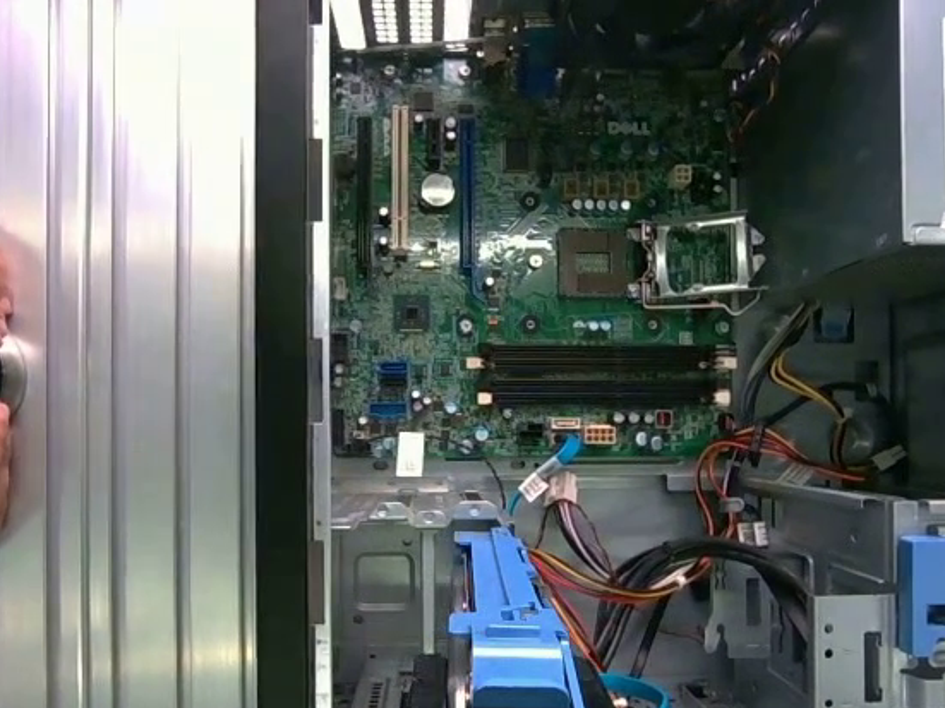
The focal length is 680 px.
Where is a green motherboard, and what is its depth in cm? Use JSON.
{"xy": [496, 333], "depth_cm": 41.0}
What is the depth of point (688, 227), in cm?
40.5
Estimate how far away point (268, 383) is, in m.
0.249
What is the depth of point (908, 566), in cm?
26.2
